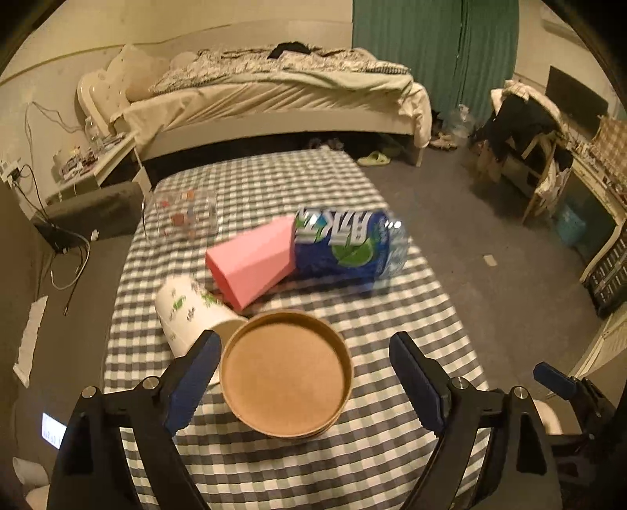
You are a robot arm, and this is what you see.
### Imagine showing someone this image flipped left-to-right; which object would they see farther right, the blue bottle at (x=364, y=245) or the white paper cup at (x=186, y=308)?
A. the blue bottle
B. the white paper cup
B.

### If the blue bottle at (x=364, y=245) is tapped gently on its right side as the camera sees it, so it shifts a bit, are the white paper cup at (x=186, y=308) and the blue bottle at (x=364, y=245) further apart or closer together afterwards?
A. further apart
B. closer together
B.

